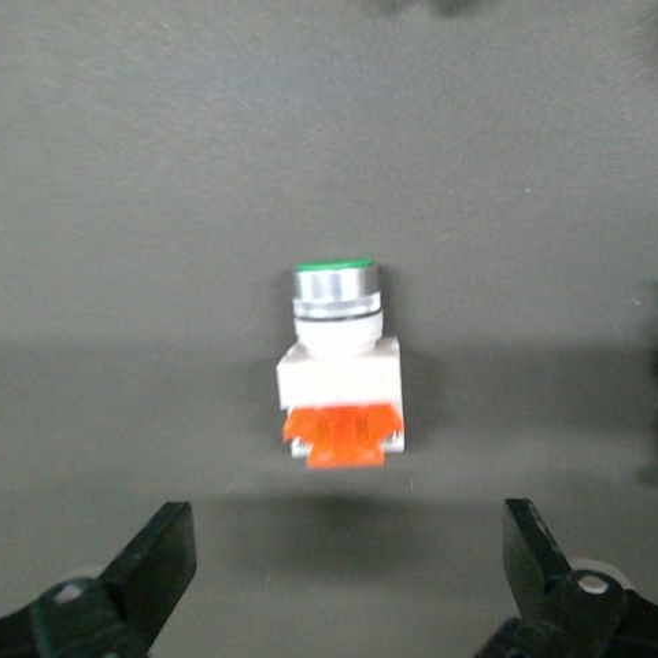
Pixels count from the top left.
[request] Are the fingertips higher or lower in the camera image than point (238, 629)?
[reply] higher
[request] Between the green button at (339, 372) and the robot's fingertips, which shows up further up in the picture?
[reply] the green button at (339, 372)
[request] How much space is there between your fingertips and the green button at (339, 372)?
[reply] roughly 51 millimetres
